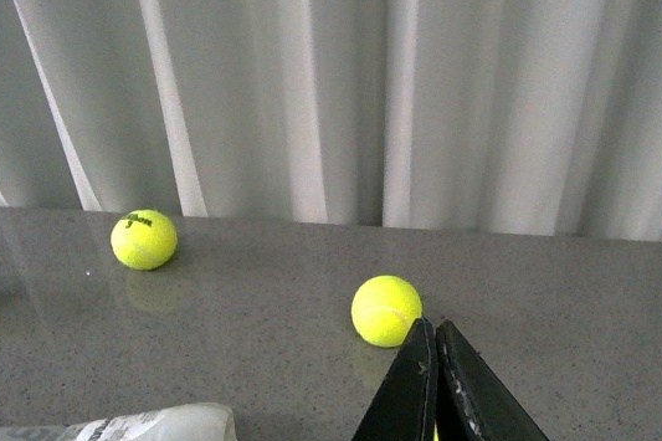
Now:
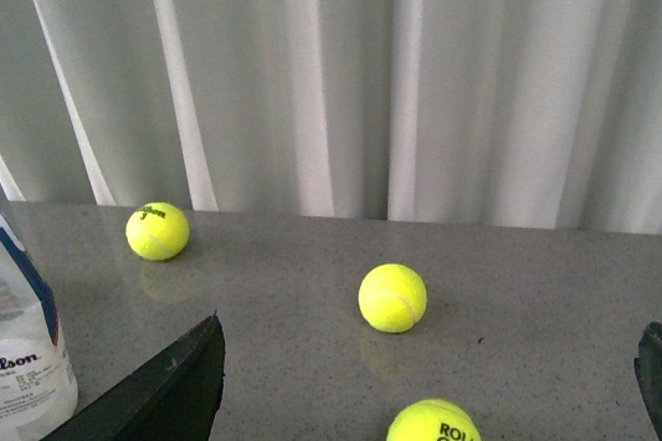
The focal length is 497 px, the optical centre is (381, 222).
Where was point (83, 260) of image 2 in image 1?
[67, 269]
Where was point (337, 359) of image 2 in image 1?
[329, 375]
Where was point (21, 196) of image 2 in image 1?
[4, 202]
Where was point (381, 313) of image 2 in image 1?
[375, 328]
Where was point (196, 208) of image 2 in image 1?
[186, 213]
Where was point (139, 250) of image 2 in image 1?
[125, 259]
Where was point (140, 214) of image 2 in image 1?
[126, 222]
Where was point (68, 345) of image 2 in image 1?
[49, 361]
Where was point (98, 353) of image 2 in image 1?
[80, 369]
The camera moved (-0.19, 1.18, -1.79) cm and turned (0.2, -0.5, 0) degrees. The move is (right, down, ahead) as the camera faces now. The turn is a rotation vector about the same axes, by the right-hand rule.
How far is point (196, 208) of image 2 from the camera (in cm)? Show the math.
In image 1: (186, 213)
Lens distortion: small
Corrected for the turn = (186, 213) rotated by (-0.2, 0.5, 0) degrees = (191, 215)
Shift in y = 215 − 208 = 7 px, too small to triangulate
Depth by eye ≈ 72.4 cm
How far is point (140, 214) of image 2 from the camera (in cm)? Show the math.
In image 1: (126, 222)
Lens distortion: small
Corrected for the turn = (126, 222) rotated by (-0.2, 0.5, 0) degrees = (131, 224)
Shift in y = 224 − 214 = 10 px
Pixels from centre = 224 − 222 = 2 px
Depth = (focal length × move down − pixels from centre × move ahead) / shift = (497 × 1.18 − 2 × (-1.79)) / 10 = (586.46 − (-3.58)) / 10 = 590.04 / 10 = 59.0 cm
